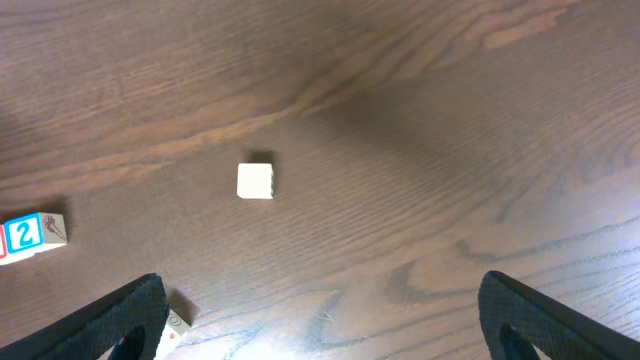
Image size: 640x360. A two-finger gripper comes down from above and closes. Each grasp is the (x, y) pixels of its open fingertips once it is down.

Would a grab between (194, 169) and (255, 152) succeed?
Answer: No

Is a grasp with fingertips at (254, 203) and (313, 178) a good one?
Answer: No

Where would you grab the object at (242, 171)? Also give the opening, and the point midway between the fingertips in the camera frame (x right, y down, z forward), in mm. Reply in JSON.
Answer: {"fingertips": [[231, 182], [284, 183]], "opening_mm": 52, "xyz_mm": [-59, 5, 323]}

